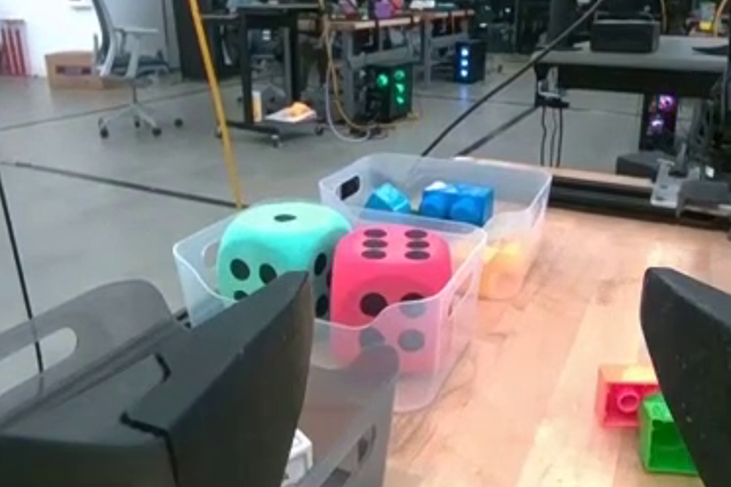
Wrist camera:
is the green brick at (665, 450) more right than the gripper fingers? Yes.
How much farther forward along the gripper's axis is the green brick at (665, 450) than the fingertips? About 0.185 m.
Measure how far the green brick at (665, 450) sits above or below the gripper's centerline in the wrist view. Down 0.208 m.
